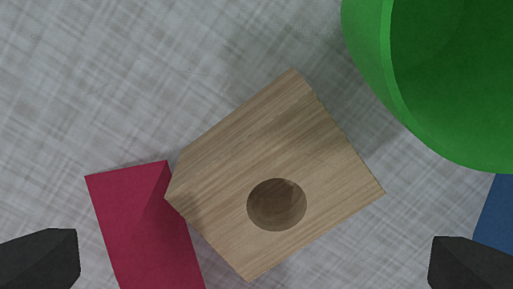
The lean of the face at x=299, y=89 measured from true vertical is 0 degrees.
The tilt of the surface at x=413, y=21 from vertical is 90 degrees.
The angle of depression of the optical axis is 69 degrees.
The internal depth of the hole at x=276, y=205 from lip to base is 2.8 cm.
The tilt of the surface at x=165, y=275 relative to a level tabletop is 90 degrees.
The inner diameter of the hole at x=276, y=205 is 2.4 cm.
